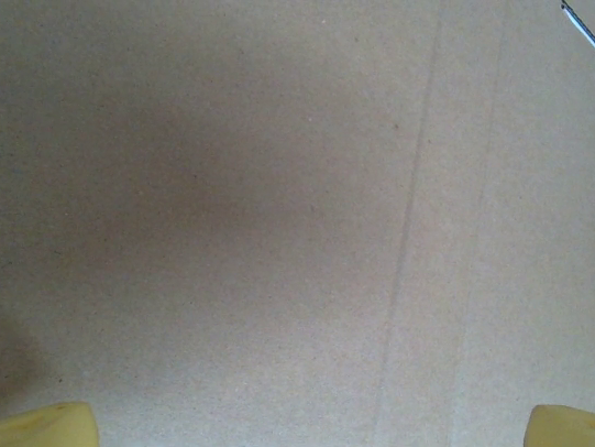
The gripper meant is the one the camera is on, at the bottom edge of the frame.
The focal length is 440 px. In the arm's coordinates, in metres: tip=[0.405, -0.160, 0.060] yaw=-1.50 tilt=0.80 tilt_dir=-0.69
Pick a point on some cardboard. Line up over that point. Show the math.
Cardboard: pixel (285, 221)
Where the gripper would land: (215, 388)
Error right in the picture ≈ 0.024 m
Error up in the picture ≈ 0.054 m
Picture right, in the arm's axes = (cos(yaw), sin(yaw)) = (cos(-1.50), sin(-1.50)) = (0.071, -0.997)
Picture up, in the arm's axes = (-sin(yaw), cos(yaw)) = (0.997, 0.071)
Move = error right * picture right + error up * picture up = 0.024 * (0.071, -0.997) + 0.054 * (0.997, 0.071) = (0.056, -0.020) m
Target = tip + move = (0.405, -0.160) + (0.056, -0.020) = (0.461, -0.180) m
Distance to move = sqrt(0.056^2 + (-0.020)^2) = 0.059 m
Lined up before moving (within 0.02 m)? 0.059 >= 0.02, so no
